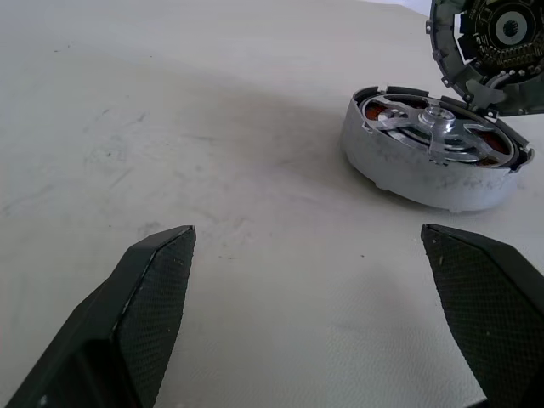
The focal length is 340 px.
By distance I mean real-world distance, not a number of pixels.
point <370, 212> / point <127, 102> distance: 161 millimeters
d(point <167, 121>, point <304, 362>): 156 millimeters
depth of point <246, 161>: 180 millimeters
point <167, 121> or point <156, 239> nearer camera: point <156, 239>
